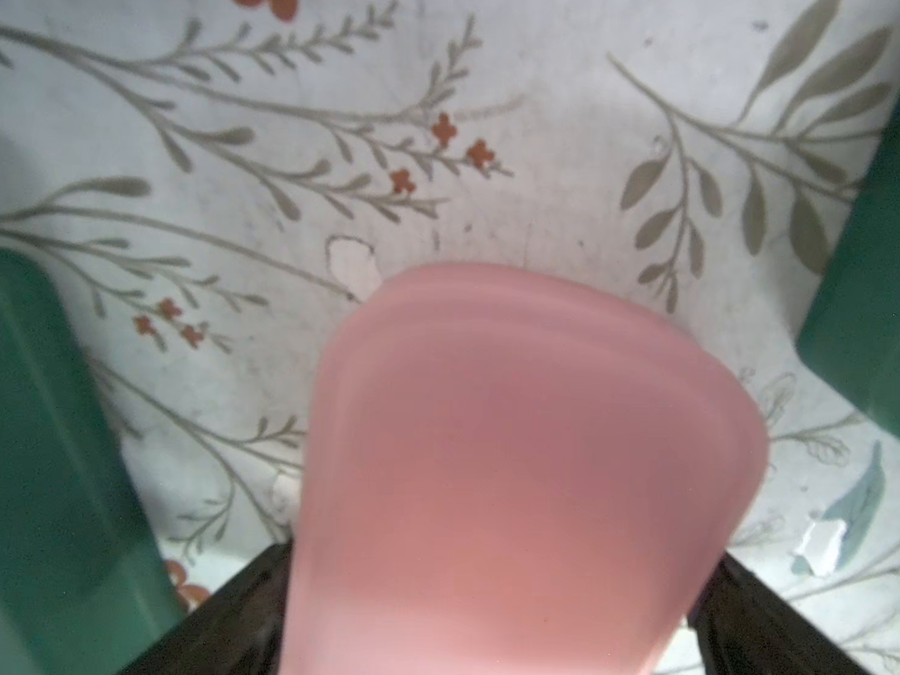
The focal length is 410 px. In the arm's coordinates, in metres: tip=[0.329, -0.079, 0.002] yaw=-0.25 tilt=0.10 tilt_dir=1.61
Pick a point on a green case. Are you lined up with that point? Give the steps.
Green case: pixel (61, 600)
Spot straight below the gripper: (503, 564)
Offset right in the picture ≈ -0.085 m
Offset up in the picture ≈ 0.009 m (measured parallel to the ground, though from here the point appears below the landing spot)
Picture right, in the arm's axes = (cos(yaw), sin(yaw)) = (cos(-0.25), sin(-0.25)) = (0.969, -0.247)
Picture up, in the arm's axes = (-sin(yaw), cos(yaw)) = (0.247, 0.969)
Move = offset right * picture right + offset up * picture up = -0.085 * (0.969, -0.247) + 0.009 * (0.247, 0.969) = (-0.080, 0.030) m
New position = tip + move = (0.329, -0.079) + (-0.080, 0.030) = (0.249, -0.049) m
Length of the move = sqrt((-0.080)^2 + 0.030^2) = 0.085 m
Lined up (within 0.02 m)? 0.085 >= 0.02, so no
